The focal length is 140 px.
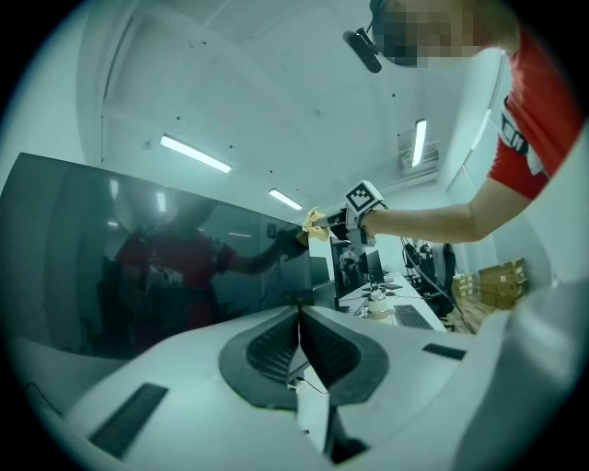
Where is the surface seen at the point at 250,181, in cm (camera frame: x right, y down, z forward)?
(-111.4, -134.2, 324.3)

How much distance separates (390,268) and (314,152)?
3.314m

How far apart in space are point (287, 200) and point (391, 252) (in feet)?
9.646

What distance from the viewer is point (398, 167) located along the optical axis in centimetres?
321.5

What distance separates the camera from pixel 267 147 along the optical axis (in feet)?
8.035

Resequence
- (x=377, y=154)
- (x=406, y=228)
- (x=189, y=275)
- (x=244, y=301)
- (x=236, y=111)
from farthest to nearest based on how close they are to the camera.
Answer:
(x=377, y=154), (x=236, y=111), (x=406, y=228), (x=244, y=301), (x=189, y=275)

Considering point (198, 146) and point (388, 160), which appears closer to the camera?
point (198, 146)

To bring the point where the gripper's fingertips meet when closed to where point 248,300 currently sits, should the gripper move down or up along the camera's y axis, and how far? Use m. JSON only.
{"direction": "down", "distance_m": 0.062}

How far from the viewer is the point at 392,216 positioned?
0.288 metres

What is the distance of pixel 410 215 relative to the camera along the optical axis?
27.0 centimetres

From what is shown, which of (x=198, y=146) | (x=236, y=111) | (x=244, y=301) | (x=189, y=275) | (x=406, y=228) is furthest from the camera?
(x=198, y=146)

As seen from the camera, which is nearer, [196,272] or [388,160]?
[196,272]

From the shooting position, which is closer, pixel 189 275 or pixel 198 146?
pixel 189 275

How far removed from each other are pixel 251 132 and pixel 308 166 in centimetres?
147.5

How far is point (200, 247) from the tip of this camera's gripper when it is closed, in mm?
171

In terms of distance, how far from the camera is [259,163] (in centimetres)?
278.6

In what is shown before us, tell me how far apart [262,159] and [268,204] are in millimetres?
1708

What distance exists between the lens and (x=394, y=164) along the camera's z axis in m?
3.086

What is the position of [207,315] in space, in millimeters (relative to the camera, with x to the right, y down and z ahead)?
(-131, 120, 169)

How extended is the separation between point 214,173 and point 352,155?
317.4 centimetres

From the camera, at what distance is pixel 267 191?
12.239 feet

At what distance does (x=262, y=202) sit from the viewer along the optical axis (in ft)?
13.529

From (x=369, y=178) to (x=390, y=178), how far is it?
622mm

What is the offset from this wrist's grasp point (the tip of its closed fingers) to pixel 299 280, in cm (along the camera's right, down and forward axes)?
(0.2, 5.8, 22.8)

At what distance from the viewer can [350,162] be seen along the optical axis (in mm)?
3026

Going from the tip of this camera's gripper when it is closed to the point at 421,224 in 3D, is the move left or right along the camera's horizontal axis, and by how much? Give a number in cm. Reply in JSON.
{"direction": "right", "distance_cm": 28.1}

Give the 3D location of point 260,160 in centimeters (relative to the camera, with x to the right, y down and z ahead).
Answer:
(-74.4, -161.3, 272.9)
